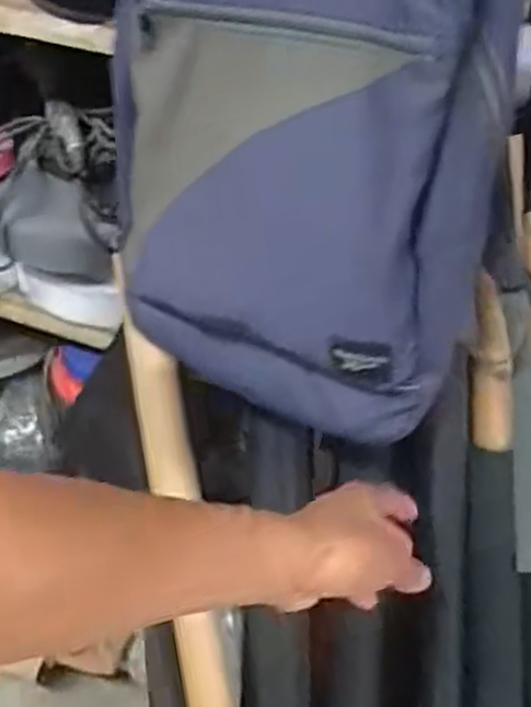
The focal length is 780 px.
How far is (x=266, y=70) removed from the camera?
0.518 meters

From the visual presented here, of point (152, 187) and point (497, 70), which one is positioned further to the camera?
point (152, 187)

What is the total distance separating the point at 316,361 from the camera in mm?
603

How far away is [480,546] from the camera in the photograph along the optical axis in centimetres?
72.2

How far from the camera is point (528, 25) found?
63.9 centimetres

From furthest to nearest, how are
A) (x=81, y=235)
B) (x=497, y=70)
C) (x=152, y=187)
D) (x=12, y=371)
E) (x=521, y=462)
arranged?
(x=12, y=371) → (x=81, y=235) → (x=521, y=462) → (x=152, y=187) → (x=497, y=70)

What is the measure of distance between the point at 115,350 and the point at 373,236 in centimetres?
42.1

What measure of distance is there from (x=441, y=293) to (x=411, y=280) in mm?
25

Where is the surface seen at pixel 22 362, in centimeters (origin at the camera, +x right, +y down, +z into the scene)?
(-32.0, 0.9, 102.6)

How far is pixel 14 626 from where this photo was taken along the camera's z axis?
0.333 m

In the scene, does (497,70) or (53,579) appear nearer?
(53,579)

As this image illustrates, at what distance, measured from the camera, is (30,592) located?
0.330 meters

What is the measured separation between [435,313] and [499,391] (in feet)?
0.383

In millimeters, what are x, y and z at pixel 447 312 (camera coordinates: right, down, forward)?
(129, -31, 555)

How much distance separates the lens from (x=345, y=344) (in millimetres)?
575

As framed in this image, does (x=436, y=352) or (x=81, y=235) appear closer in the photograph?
(x=436, y=352)

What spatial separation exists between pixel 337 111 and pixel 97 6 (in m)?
0.254

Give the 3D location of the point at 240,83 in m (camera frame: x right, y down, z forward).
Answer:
(-0.018, -0.191, 0.528)

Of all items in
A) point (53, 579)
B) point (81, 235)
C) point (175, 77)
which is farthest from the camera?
point (81, 235)

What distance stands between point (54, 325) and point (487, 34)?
60.1cm

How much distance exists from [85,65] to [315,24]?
381mm

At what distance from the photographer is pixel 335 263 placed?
0.546m

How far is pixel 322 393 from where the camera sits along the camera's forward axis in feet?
2.059
